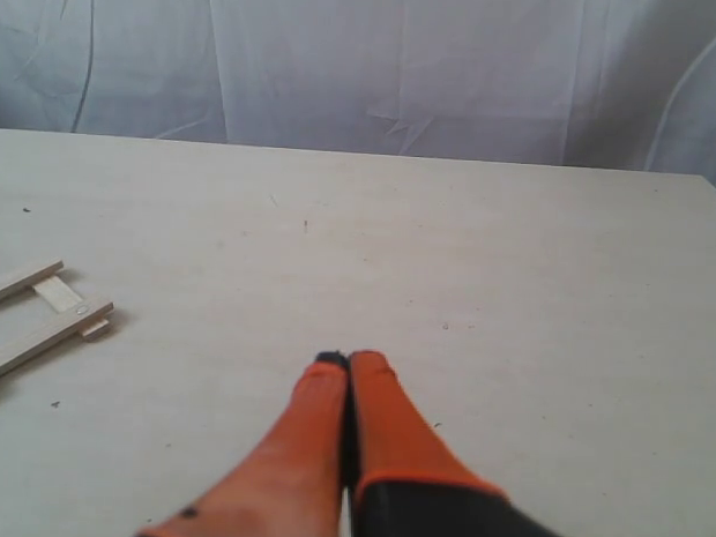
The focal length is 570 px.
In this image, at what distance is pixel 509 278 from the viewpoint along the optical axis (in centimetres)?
47.6

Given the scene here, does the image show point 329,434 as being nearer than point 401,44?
Yes

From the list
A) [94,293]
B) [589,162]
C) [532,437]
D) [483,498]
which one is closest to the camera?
[483,498]

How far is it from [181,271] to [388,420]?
0.407 m

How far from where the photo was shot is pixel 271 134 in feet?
2.618

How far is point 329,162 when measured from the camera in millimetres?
661

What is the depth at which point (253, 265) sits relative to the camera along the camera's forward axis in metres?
0.479

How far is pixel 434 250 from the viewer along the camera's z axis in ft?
1.669

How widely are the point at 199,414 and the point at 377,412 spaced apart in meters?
0.281

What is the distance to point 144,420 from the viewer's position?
1.116 ft

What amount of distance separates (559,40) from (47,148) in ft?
2.033

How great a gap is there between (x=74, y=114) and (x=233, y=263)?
1.676ft

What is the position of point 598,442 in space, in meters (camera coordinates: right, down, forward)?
(0.141, 0.102, 0.342)

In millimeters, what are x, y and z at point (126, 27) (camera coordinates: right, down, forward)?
(-302, -315, 733)

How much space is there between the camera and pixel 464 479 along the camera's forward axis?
74mm

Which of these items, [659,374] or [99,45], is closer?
[659,374]

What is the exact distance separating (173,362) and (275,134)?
0.487 m

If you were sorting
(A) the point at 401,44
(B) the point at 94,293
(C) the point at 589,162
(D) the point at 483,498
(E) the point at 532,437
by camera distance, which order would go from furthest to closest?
1. (C) the point at 589,162
2. (A) the point at 401,44
3. (B) the point at 94,293
4. (E) the point at 532,437
5. (D) the point at 483,498

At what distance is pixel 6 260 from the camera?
470 millimetres

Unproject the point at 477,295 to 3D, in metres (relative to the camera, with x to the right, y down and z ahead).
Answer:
(0.095, 0.021, 0.456)

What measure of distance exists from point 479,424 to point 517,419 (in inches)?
0.97

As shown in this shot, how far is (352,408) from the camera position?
9.6 cm
